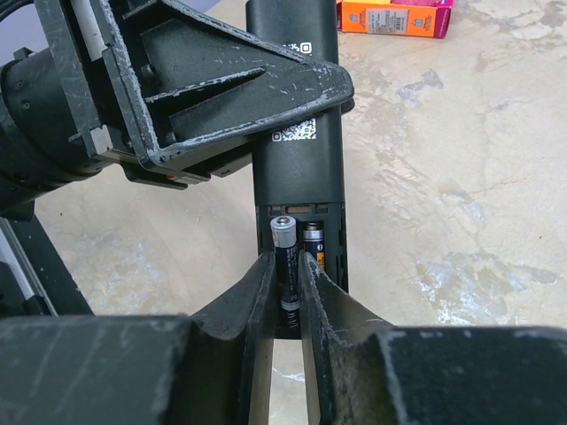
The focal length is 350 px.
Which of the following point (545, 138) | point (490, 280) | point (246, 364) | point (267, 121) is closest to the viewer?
point (246, 364)

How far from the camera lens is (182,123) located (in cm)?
14.1

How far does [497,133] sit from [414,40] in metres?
0.167

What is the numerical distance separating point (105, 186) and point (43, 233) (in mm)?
90

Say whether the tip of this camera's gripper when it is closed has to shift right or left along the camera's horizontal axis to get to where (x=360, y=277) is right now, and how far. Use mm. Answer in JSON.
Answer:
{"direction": "right", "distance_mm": 66}

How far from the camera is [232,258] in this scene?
0.356 m

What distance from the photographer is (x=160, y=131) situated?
0.434 ft

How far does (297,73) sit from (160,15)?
61 millimetres

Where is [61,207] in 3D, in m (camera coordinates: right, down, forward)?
(-0.280, -0.013, 0.422)

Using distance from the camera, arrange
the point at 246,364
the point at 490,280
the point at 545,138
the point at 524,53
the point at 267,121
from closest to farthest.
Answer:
1. the point at 246,364
2. the point at 267,121
3. the point at 490,280
4. the point at 545,138
5. the point at 524,53

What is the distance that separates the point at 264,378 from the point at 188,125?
0.099 m

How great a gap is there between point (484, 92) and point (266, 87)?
1.154 feet

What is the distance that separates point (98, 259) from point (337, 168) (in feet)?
1.110

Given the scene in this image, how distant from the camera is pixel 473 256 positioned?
31.6 cm

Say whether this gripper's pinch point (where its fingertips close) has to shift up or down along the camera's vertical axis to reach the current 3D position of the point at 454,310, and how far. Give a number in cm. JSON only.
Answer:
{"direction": "down", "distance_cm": 6.2}

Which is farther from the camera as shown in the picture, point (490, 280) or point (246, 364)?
point (490, 280)

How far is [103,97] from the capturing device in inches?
5.19

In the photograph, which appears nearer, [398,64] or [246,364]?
[246,364]

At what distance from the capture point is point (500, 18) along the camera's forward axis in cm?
43.1

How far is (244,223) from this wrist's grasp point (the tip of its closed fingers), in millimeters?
226

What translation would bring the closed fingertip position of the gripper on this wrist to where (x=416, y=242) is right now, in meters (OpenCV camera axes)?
(0.121, 0.005, 0.181)

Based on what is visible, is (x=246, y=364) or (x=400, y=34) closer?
(x=246, y=364)

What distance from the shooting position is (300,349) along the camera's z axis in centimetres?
30.8

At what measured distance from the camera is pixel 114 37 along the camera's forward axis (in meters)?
0.129

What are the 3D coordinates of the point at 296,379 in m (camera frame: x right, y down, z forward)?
(0.005, 0.139, 0.298)

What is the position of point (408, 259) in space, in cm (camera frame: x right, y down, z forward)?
(11.0, 3.9, 32.5)

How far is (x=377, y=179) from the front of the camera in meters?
0.365
